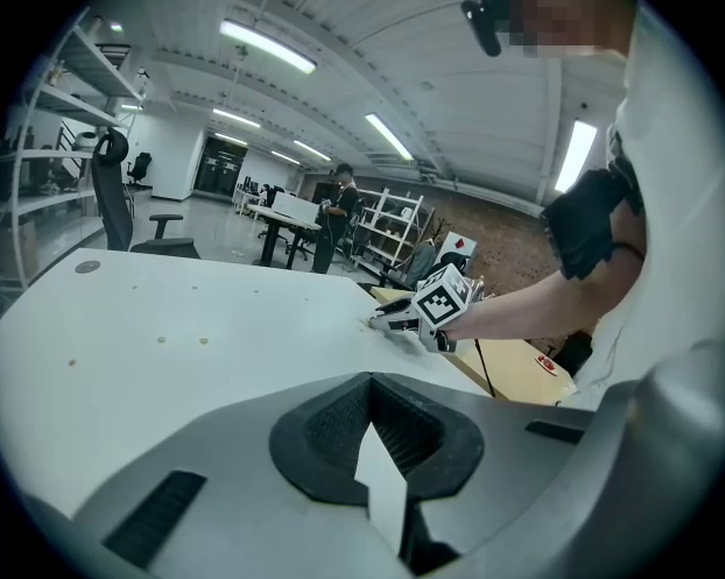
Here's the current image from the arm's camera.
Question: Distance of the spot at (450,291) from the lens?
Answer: 25.1 centimetres

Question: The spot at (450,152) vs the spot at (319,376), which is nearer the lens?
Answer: the spot at (319,376)

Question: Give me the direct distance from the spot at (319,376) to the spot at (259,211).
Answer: 209.9 centimetres

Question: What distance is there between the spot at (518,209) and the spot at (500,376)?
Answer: 353.2 centimetres

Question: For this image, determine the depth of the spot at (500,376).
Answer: 39.3 centimetres

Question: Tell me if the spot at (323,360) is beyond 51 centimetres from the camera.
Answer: no

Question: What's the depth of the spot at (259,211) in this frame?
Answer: 171.5 centimetres

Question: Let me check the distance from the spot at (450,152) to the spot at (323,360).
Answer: 374.9 centimetres

